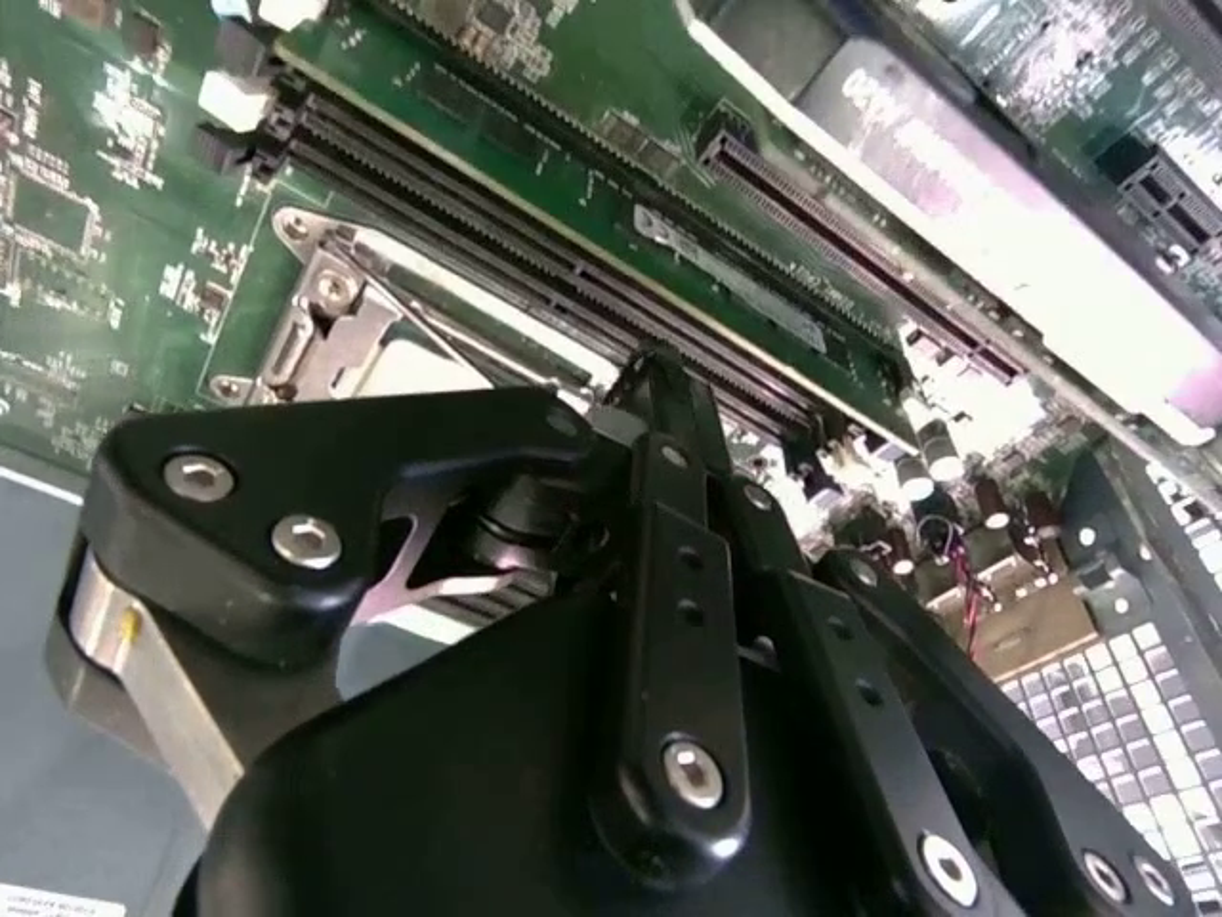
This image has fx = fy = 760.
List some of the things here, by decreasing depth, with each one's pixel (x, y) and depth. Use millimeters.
1. cylindrical capacitor: [900, 556], 214 mm
2. cylindrical capacitor: [1041, 514], 203 mm
3. cylindrical capacitor: [991, 505], 200 mm
4. cylindrical capacitor: [915, 482], 195 mm
5. cylindrical capacitor: [942, 459], 189 mm
6. silver metal bracket: [361, 297], 166 mm
7. black expansion slot: [453, 218], 156 mm
8. black expansion slot: [728, 159], 136 mm
9. white plastic connector: [235, 104], 125 mm

